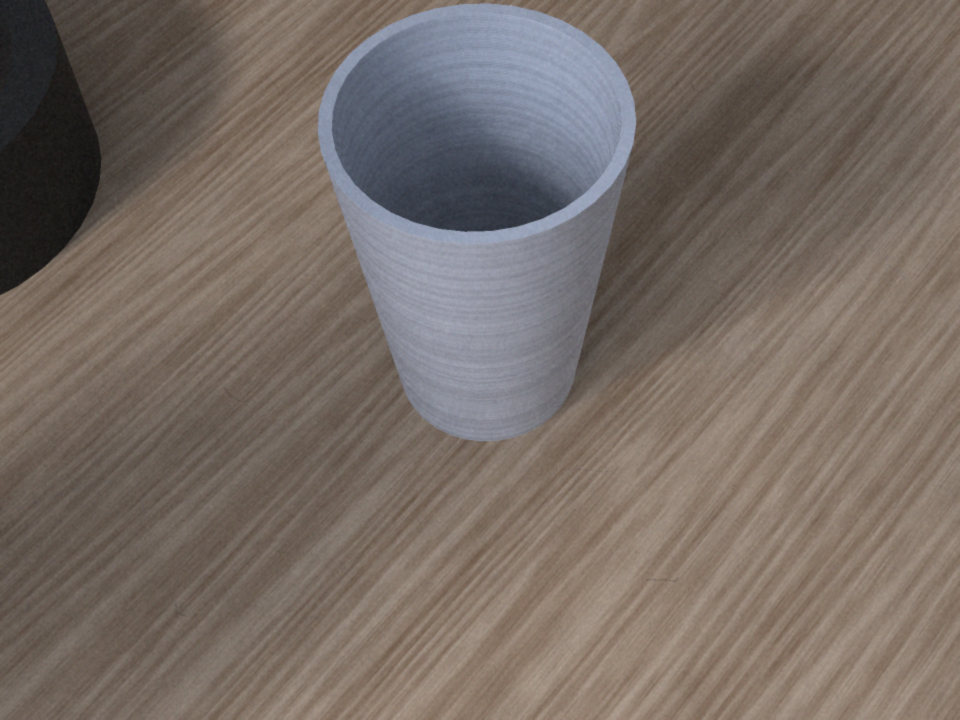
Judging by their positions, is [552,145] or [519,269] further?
[552,145]

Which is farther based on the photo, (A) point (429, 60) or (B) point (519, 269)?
(A) point (429, 60)

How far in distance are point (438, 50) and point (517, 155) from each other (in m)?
0.04

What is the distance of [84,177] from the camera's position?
1.367ft

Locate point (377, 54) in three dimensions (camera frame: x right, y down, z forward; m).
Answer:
(-0.023, -0.068, 0.321)

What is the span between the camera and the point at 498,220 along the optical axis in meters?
0.38

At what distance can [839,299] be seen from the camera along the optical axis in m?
0.40

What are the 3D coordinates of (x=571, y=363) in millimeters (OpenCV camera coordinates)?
(23, 1, 363)

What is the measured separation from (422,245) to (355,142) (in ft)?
0.15

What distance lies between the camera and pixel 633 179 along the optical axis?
1.392 ft

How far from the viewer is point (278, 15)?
18.31 inches

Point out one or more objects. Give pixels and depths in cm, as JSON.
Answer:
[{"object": "cup", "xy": [473, 163], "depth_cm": 36.0}]

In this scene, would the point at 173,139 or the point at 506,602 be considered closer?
the point at 506,602

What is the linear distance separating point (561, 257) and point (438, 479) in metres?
0.09

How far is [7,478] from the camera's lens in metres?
0.38

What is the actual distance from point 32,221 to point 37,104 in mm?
35

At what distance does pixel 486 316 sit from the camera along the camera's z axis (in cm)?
31.6

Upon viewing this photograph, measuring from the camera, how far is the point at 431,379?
1.156 ft
